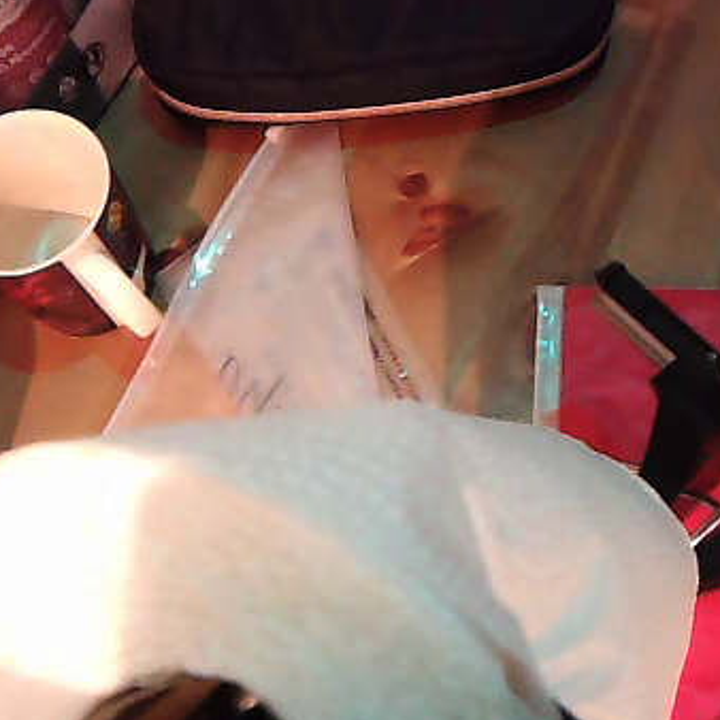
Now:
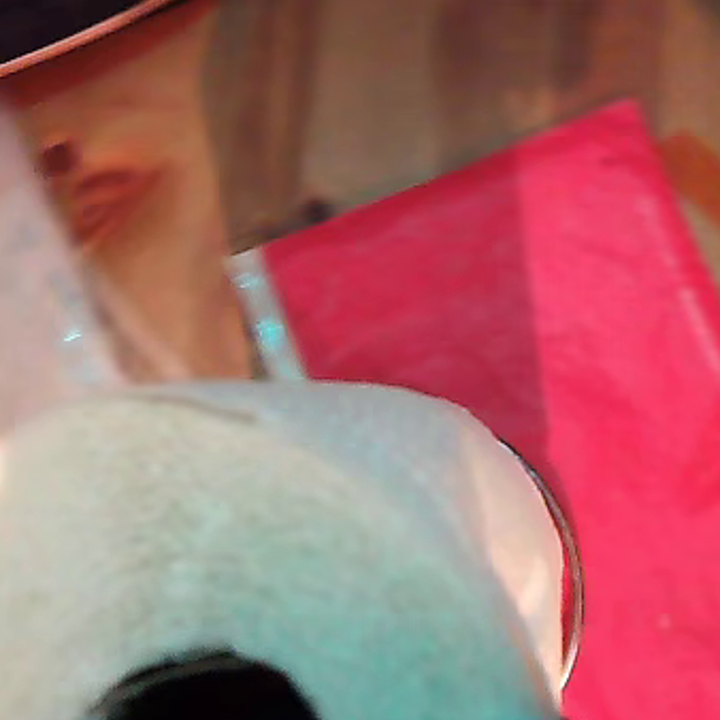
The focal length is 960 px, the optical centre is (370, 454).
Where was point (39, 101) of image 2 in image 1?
[416, 138]
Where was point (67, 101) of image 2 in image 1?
[434, 143]
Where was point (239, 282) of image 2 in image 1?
[530, 316]
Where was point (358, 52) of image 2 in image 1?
[682, 165]
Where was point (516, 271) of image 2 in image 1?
out of view
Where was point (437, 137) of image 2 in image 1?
out of view
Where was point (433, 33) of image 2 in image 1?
out of view
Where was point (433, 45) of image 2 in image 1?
out of view
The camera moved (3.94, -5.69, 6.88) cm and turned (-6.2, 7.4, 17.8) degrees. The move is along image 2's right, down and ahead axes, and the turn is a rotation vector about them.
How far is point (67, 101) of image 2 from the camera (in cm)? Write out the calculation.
In image 1: (434, 143)
Lens distortion: small
Corrected for the turn = (434, 143) rotated by (6.2, -7.4, -17.8) degrees = (192, 37)
Shift in x = 192 - 67 = 125 px
Pixels from centre = 192 - 370 = -178 px
Depth = (focal length * move right - pixels from centre * move ahead) / shift = (960 * 3.94 - (-178) * 6.88) / 125 = (3782.4 - (-1224.64)) / 125 = 5007.04 / 125 = 40.1 cm
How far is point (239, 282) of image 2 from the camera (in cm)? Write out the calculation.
In image 1: (530, 316)
Lens distortion: small
Corrected for the turn = (530, 316) rotated by (6.2, -7.4, -17.8) degrees = (342, 187)
Shift in x = 342 - 239 = 103 px
Pixels from centre = 342 - 370 = -28 px
Depth = (focal length * move right - pixels from centre * move ahead) / shift = (960 * 3.94 - (-28) * 6.88) / 103 = (3782.4 - (-192.64)) / 103 = 3975.04 / 103 = 38.6 cm
